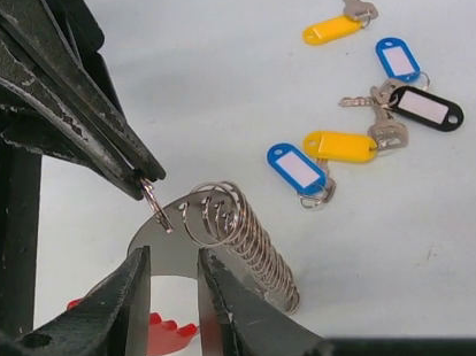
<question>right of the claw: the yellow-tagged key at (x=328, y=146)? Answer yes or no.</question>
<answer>yes</answer>
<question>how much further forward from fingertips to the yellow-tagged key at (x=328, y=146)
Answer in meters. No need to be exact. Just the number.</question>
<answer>0.15</answer>
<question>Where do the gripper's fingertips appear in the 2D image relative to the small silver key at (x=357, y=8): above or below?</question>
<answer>below</answer>
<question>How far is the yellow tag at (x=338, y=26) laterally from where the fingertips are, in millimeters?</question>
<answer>right by 131</answer>
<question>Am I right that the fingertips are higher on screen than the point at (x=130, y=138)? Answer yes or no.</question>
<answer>no</answer>
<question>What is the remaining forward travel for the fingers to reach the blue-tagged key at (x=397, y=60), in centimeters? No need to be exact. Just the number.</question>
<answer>21</answer>
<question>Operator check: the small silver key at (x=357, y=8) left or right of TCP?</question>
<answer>right</answer>
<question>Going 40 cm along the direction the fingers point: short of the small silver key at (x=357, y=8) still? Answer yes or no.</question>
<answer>no</answer>
